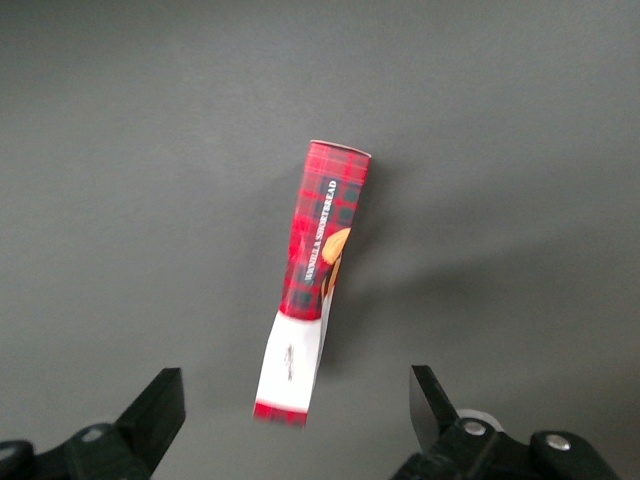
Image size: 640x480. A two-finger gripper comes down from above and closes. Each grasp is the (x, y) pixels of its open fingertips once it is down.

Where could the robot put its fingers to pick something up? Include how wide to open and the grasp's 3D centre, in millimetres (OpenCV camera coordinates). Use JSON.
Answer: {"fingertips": [[272, 275], [343, 292]], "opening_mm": 55, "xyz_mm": [-11, 29, 292]}

